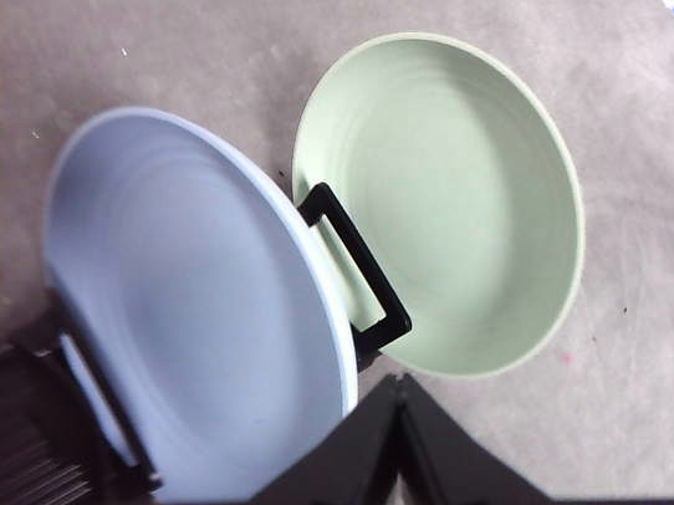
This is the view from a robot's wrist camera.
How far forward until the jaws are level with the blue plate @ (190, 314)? 0.149m
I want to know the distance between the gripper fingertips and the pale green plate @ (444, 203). 0.224m
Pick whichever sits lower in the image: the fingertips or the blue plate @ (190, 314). the fingertips
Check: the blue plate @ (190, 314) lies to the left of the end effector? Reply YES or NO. YES
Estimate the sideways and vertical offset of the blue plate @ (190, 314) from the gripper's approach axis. left 0.102m, down 0.043m
